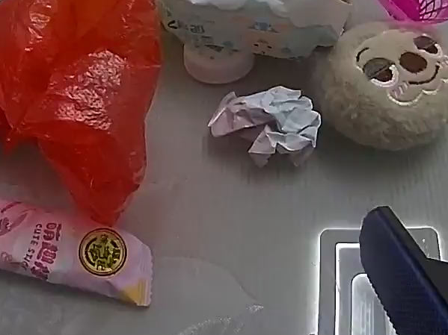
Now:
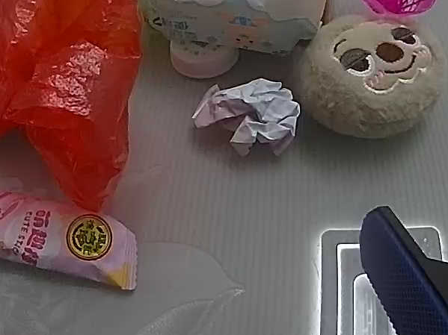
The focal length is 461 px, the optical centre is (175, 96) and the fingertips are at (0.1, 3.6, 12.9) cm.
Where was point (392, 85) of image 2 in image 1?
[416, 97]
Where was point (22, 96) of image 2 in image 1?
[36, 108]
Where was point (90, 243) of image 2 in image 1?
[103, 258]
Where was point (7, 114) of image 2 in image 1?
[20, 127]
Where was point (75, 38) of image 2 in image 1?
[93, 46]
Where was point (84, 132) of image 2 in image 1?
[104, 147]
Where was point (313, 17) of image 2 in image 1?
[336, 24]
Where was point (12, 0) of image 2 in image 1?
[25, 4]
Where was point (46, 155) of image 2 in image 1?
[60, 168]
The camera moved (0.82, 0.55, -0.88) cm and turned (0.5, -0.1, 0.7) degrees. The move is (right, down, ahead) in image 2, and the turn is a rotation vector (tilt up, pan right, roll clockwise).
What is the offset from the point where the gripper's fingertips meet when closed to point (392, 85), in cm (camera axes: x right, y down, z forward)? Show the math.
In image 1: (416, 97)
Lens distortion: too large to triangulate
Estimated depth ≈ 18.6 cm
Right of the camera ≈ 9.5 cm
Down from the camera ≈ -0.5 cm
Offset = (right, down, depth) - fingertips = (9.5, -0.5, 18.6) - (0.1, 3.6, 12.9) = (9.4, -4.1, 5.7) cm
Between the fingers? no
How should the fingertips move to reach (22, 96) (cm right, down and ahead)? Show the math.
In image 1: (36, 108)
Lens distortion: small
Without the rotation = (36, 108) rotated by (-0.5, 0.1, -0.7) degrees = (37, 114)
Parallax in y = 114 - 96 = 18 px
Pixels from centre = 114 - 96 = 18 px
Depth = (focal length · move down - pixels from centre · move ahead) / parallax = (461 · 0.55 - 18 · (-0.88)) / 18 = (253.55 - (-15.84)) / 18 = 269.39 / 18 = 15.0 cm
Right of the camera ≈ -5.2 cm
Down from the camera ≈ 0.0 cm
Offset = (right, down, depth) - fingertips = (-5.2, 0.0, 15.0) - (0.1, 3.6, 12.9) = (-5.3, -3.6, 2.1) cm
Between the fingers? no
